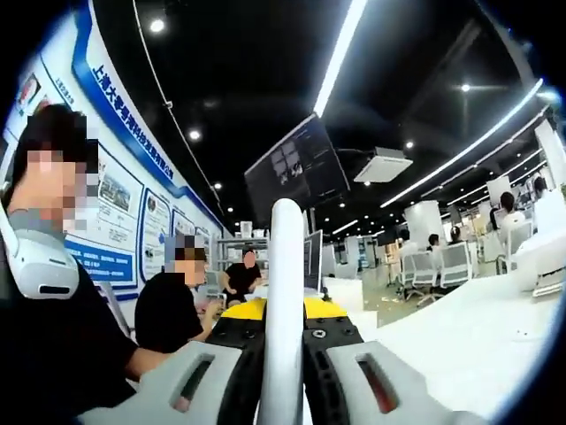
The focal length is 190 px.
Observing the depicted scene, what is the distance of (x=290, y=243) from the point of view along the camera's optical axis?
0.351ft

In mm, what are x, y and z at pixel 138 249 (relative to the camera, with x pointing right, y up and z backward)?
(-1469, -344, -1441)

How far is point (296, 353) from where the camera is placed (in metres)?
0.065

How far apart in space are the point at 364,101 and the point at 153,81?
8.417 feet

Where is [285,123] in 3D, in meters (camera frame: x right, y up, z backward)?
(0.022, 1.273, -2.370)

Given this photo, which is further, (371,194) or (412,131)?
(371,194)

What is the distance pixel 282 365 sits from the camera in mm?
62

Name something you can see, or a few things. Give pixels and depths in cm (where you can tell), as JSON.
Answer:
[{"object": "hanging monitor", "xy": [296, 168], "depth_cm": 78.5}, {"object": "blue wall poster", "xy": [115, 177]}]

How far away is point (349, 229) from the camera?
216.35 inches

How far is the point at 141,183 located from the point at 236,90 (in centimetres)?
150.7

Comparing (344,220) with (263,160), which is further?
(344,220)

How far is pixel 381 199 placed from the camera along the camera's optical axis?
4.952 m

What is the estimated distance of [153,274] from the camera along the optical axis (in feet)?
5.433

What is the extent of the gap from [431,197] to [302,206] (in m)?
6.244

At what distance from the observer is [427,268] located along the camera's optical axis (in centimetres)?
215.8

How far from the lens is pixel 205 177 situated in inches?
137.14

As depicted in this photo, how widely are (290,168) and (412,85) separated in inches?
91.85

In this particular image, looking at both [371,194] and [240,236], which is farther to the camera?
[240,236]
